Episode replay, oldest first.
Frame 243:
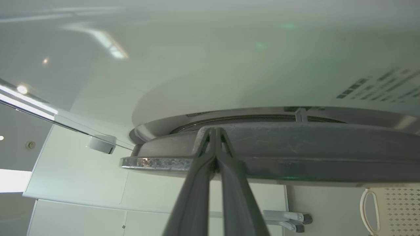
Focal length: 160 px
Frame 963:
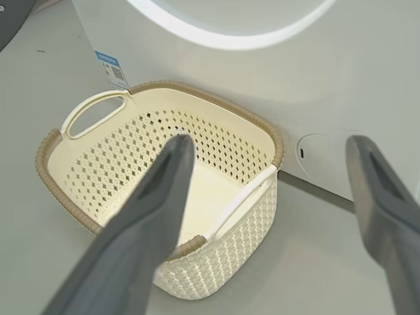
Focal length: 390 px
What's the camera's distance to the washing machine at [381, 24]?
About 35.9 centimeters

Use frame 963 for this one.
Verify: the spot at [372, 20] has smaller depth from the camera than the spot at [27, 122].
Yes

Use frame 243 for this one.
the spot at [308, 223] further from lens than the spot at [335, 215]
Yes

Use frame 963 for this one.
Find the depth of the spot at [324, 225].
About 57.2 centimeters

